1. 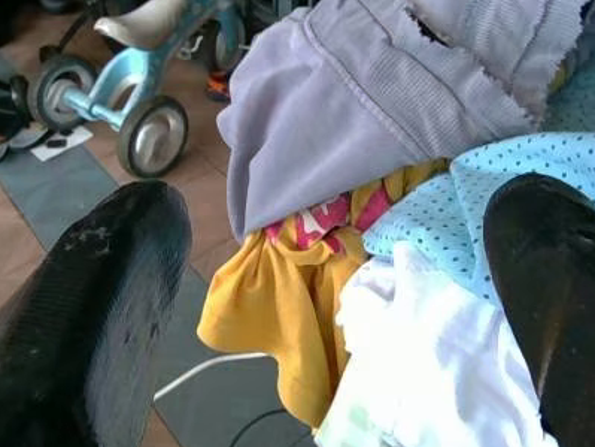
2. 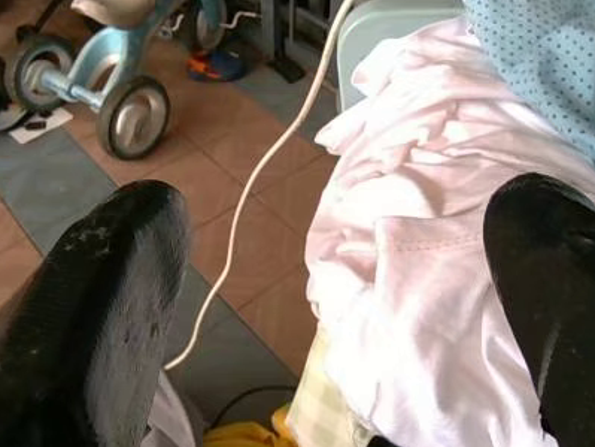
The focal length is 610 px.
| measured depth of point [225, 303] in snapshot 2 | 97.7 centimeters. |
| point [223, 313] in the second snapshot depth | 96.6 centimeters. |
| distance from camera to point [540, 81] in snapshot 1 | 27.7 centimeters. |
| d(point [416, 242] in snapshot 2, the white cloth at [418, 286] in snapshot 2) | 1.8 centimeters. |
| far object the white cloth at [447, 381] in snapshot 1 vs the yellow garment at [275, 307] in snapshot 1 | The yellow garment. |
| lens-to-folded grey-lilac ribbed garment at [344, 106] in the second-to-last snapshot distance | 29.2 centimeters. |
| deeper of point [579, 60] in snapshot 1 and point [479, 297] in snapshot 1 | Point [579, 60] in snapshot 1. |
